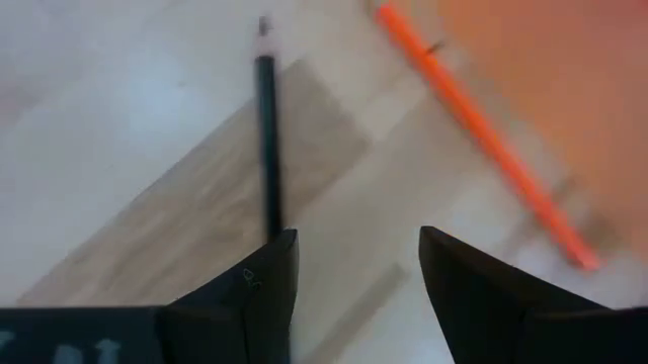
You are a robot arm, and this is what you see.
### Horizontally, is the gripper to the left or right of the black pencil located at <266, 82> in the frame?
right

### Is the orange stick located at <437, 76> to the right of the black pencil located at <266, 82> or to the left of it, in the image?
right

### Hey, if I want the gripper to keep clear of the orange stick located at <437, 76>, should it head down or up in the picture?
down

